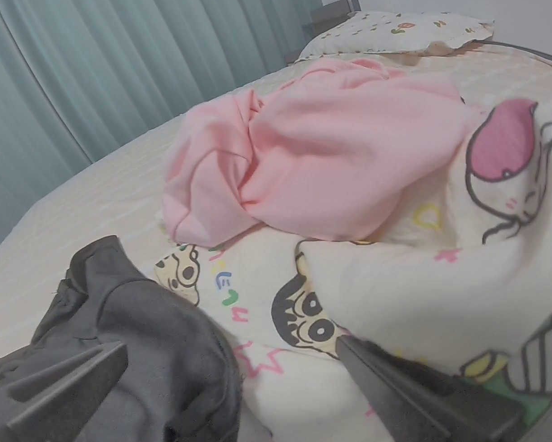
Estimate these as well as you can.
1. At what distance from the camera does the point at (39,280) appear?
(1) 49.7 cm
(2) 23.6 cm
(2)
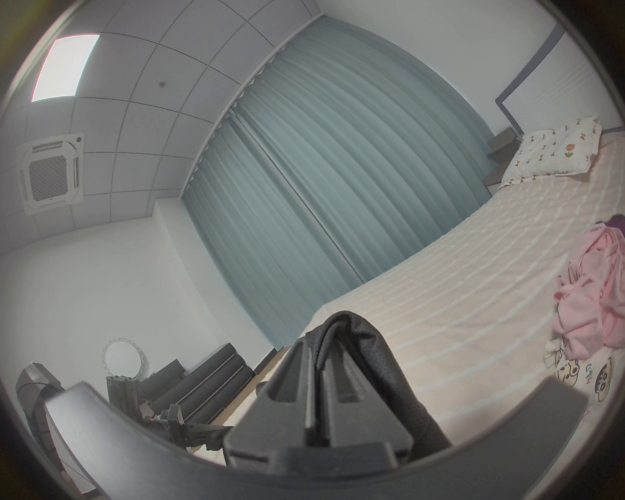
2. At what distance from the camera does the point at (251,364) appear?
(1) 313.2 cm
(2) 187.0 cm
(2)
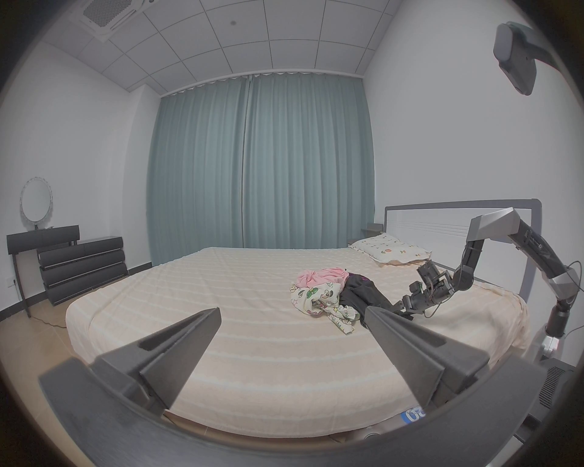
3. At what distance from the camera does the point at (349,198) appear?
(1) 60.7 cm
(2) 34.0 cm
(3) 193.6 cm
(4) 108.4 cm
(3)
